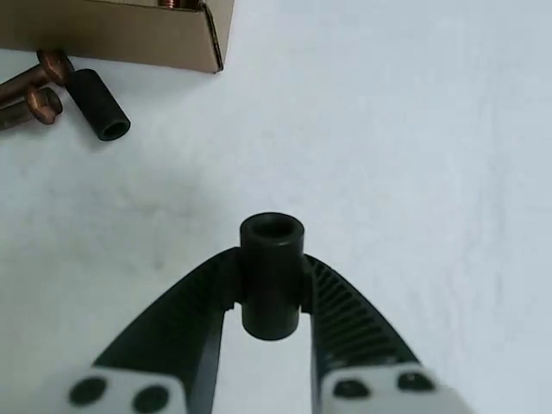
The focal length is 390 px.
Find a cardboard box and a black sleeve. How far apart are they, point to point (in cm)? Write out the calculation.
Cardboard box: at (112, 35), depth ≈ 19.9 cm
Black sleeve: at (272, 273), depth ≈ 12.1 cm
Gap across the image ≈ 13.6 cm
Depth gap = 19.9 − 12.1 = 7.8 cm
Distance = √(gap across the image² + depth gap²) = √(13.6² + 7.8²) = 15.7 cm
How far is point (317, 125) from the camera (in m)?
0.217
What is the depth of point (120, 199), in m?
0.206
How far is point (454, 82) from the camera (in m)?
0.223
